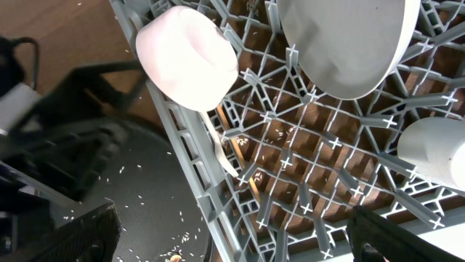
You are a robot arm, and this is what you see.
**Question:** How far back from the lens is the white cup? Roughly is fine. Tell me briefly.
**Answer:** About 22 cm.

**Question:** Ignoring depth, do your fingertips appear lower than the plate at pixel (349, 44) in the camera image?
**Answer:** Yes.

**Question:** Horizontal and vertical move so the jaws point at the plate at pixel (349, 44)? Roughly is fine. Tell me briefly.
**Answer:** You'd go 11 cm right and 5 cm up.

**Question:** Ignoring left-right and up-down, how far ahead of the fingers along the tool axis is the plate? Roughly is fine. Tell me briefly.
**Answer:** It's 17 cm.

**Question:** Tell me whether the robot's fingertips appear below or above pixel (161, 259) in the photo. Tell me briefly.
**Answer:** The robot's fingertips appear above pixel (161, 259) in the photo.

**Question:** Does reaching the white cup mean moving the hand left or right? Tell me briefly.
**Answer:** For the white cup, it's right.

